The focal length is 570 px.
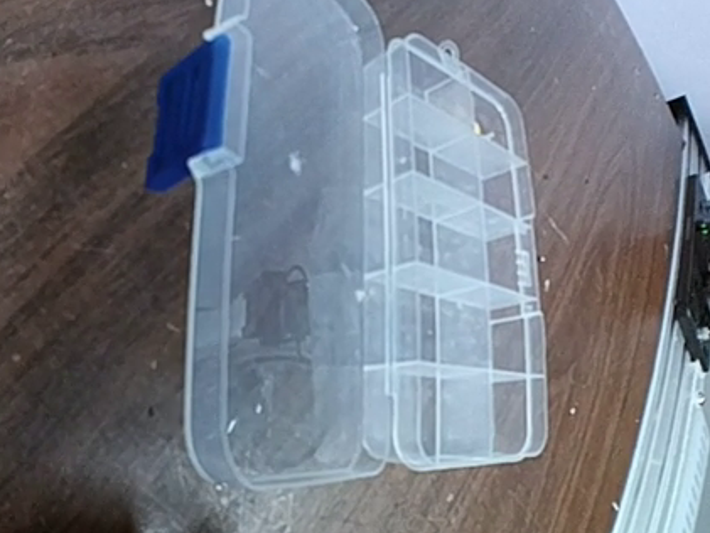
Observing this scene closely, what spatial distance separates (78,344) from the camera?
100 millimetres

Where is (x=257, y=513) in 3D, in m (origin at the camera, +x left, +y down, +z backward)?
(0.022, 0.056, -0.118)

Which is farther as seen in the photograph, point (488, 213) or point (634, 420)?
point (634, 420)

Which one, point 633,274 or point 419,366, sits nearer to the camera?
point 419,366

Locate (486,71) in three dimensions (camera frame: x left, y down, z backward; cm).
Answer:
(-5.8, -8.4, -23.3)

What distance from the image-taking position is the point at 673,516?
0.294 meters

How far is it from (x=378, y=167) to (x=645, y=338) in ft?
0.768

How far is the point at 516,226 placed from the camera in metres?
0.185

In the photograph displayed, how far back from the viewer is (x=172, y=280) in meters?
0.118

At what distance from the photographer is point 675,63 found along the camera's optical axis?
515 mm

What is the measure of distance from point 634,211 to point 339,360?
28.2 centimetres

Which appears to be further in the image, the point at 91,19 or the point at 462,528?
the point at 462,528

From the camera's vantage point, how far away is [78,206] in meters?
0.106

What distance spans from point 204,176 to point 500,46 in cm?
20.8

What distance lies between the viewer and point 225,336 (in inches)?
3.14

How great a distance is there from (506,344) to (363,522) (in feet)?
0.226

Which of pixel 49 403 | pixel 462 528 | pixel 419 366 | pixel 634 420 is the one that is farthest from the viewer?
pixel 634 420

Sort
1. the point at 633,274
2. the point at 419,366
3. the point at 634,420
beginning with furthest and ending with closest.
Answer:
the point at 633,274
the point at 634,420
the point at 419,366

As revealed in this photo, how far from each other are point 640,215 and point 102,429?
1.118 ft

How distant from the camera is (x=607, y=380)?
25.5cm

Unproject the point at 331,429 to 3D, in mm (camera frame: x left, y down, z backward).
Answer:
(5, 34, -116)

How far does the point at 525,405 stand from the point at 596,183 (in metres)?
0.171

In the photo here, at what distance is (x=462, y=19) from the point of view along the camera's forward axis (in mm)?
232
